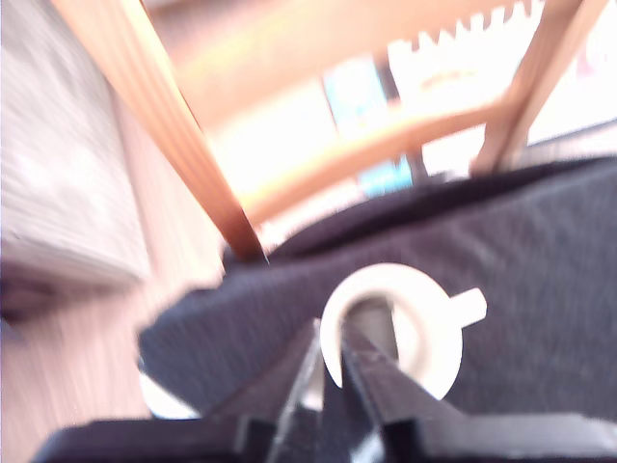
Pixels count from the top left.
Question: Report the point-to-point distance between the spot at <590, 394> and the spot at <383, 369>. Report lengths in centimeters.
Answer: 31.6 cm

Question: Of the spot at <162, 379> and the spot at <60, 400>, which lies nearer to the camera?
Answer: the spot at <162, 379>

Question: What is the depth value of the spot at <490, 303>, in centimeters?
Answer: 34.8 cm

Question: Which is further off, the spot at <496, 343> or the spot at <383, 369>?
Answer: the spot at <496, 343>

Question: Let me know the depth of the spot at <590, 394>. Report lengths in centimeters.
Answer: 32.8 cm

Question: I want to know how far the spot at <181, 384> is from the camera. Report lengths in centimeters.
Answer: 33.5 cm

Question: Please compute the straight-line distance between the spot at <496, 343> and the spot at <60, 400>. Report lengths in centimeters.
Answer: 100.9 cm

